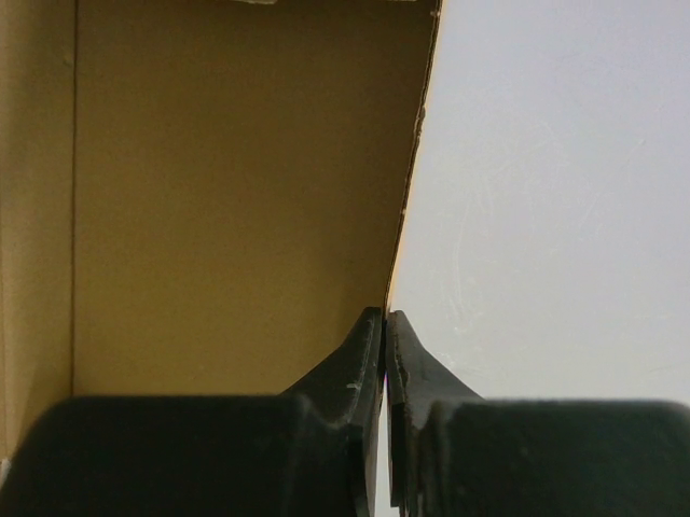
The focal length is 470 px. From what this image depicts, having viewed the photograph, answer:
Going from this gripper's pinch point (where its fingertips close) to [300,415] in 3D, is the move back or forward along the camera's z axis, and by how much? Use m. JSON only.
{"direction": "back", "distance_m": 0.114}

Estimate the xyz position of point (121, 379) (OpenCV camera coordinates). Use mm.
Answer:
(-93, 51, 203)

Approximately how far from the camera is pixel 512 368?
1.937 feet

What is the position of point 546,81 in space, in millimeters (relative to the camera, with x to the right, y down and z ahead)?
(268, -236, 599)

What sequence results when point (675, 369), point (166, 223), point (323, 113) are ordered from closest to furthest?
point (323, 113) → point (166, 223) → point (675, 369)

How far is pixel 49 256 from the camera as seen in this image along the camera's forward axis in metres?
0.186

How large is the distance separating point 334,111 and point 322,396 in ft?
0.354

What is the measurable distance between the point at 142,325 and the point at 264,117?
0.097 metres

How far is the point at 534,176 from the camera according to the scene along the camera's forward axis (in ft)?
1.953

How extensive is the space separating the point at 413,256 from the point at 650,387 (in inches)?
13.44

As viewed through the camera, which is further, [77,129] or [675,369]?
[675,369]

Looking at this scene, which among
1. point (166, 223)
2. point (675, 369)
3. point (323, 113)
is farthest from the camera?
point (675, 369)

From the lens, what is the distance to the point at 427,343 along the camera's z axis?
62.2cm

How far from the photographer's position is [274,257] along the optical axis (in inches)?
6.87

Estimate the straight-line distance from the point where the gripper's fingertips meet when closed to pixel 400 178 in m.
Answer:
0.049

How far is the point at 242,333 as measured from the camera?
0.183 m

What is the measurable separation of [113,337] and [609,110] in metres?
0.620

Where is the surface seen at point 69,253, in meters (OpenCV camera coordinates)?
(-0.108, -0.002, 0.193)

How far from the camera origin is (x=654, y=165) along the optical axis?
557 millimetres

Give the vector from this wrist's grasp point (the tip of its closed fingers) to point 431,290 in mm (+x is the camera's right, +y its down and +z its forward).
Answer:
(106, 23, 474)

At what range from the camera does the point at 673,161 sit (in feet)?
1.808

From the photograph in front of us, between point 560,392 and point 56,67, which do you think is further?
point 560,392

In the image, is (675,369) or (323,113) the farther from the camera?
(675,369)

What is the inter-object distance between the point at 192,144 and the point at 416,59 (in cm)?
8.4

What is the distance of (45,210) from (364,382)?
15.1cm

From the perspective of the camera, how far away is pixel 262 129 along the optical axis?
0.166m

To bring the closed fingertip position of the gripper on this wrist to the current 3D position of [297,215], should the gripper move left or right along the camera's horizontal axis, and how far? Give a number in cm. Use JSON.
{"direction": "left", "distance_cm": 2.9}
